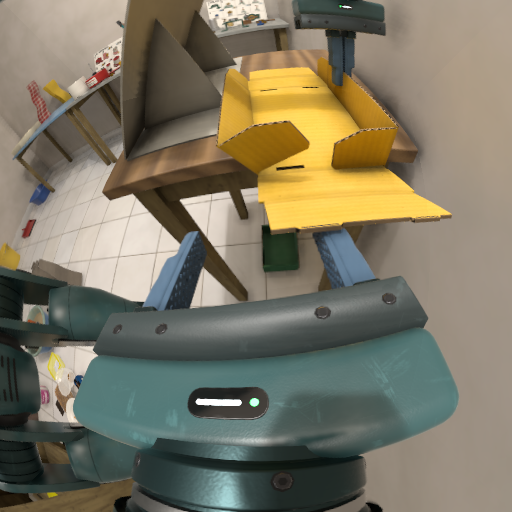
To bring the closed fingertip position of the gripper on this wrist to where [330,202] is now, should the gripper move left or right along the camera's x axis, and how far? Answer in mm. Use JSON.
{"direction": "right", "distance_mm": 51}

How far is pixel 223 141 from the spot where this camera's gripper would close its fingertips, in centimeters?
9.4

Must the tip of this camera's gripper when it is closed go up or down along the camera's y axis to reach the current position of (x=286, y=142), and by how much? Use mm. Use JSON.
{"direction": "up", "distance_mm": 74}

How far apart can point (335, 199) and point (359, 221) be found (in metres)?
0.042

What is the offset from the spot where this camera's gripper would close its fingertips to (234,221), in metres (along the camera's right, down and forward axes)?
(-0.111, -0.162, 0.976)

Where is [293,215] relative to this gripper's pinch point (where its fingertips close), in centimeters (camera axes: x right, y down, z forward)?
(2.2, -0.8, -2.5)

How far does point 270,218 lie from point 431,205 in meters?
0.116

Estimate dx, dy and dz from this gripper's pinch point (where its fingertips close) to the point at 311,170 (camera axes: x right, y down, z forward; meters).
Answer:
(0.054, -0.066, 0.046)

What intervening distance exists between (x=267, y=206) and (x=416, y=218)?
0.321 ft

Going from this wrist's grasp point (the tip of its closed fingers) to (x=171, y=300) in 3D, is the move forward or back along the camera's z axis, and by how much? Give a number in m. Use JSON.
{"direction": "back", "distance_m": 0.052}

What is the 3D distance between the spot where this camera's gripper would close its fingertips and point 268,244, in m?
0.887

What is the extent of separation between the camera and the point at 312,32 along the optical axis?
478mm

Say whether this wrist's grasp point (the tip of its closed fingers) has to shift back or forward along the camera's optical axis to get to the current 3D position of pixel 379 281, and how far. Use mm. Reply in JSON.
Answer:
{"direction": "back", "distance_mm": 90}

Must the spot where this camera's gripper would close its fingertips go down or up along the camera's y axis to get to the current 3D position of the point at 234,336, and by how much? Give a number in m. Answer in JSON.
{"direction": "down", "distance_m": 0.038}

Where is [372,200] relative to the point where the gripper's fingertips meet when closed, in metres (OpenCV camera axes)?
(0.081, -0.023, -0.015)

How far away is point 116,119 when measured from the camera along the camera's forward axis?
5.879 feet

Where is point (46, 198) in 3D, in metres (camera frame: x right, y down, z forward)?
(-2.690, -0.738, 1.863)

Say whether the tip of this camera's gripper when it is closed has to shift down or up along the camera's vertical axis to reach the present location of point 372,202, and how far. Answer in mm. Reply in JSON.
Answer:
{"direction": "up", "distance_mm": 20}

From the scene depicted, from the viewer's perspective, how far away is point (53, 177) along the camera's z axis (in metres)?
2.099

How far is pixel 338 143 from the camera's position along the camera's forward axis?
0.540 feet
